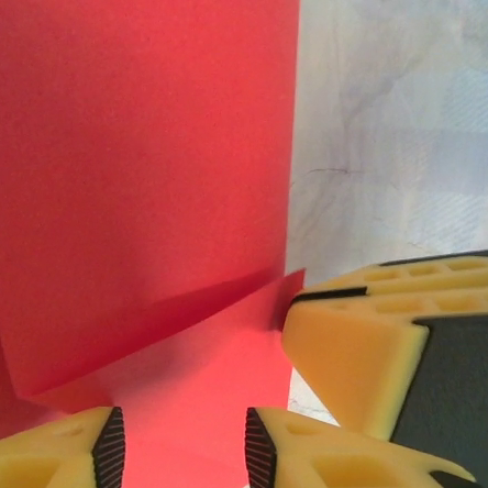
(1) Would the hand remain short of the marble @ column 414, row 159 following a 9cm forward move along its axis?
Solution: yep
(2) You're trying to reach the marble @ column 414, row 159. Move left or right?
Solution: right
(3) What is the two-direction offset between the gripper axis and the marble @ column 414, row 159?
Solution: right by 11.2cm / up by 2.8cm
